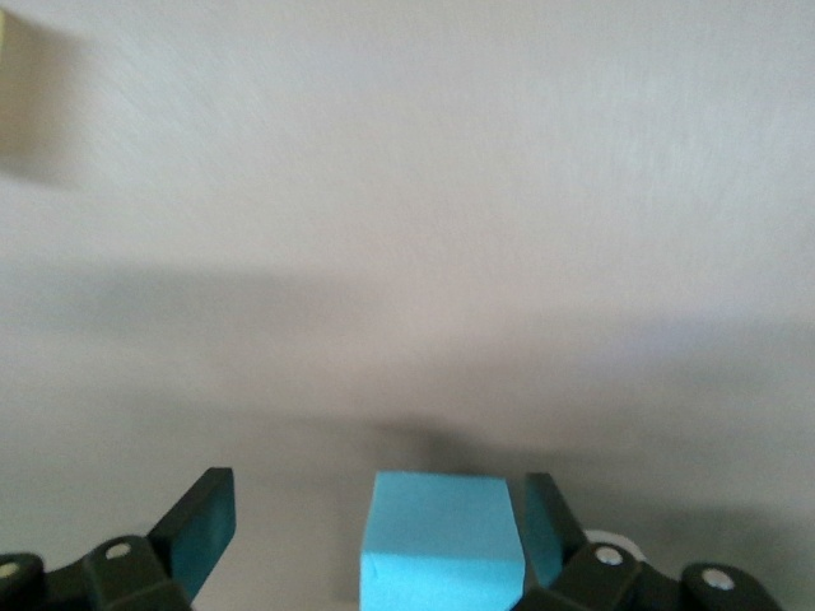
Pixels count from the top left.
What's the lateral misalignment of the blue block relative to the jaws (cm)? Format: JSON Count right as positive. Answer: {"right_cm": 2.2}
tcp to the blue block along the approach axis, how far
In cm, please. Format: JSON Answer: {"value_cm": 1.5}
